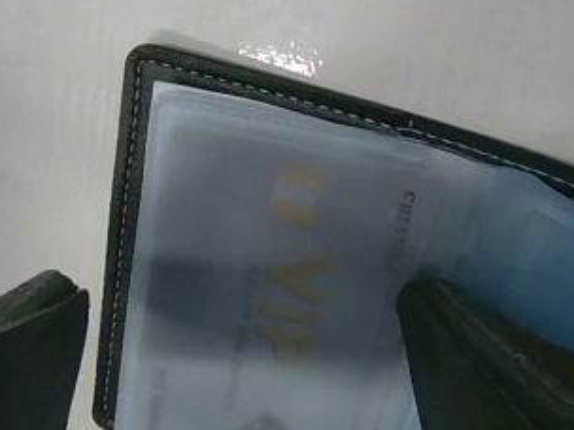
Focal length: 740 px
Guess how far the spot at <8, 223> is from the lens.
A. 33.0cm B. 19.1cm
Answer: B
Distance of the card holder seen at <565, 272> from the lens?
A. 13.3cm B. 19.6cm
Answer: A
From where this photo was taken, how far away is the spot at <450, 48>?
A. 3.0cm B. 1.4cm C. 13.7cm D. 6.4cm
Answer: C
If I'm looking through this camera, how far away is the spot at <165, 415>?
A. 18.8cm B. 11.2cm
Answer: A
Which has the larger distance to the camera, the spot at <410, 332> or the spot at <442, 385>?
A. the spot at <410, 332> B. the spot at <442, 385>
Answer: A
